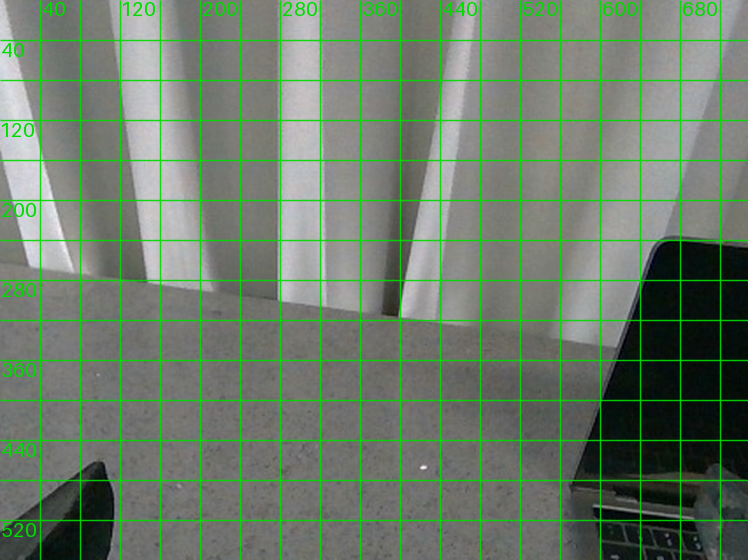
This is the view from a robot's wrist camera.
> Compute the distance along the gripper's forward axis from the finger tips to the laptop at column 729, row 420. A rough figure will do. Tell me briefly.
About 11in, forward only.
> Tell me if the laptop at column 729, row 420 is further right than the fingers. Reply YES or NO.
YES
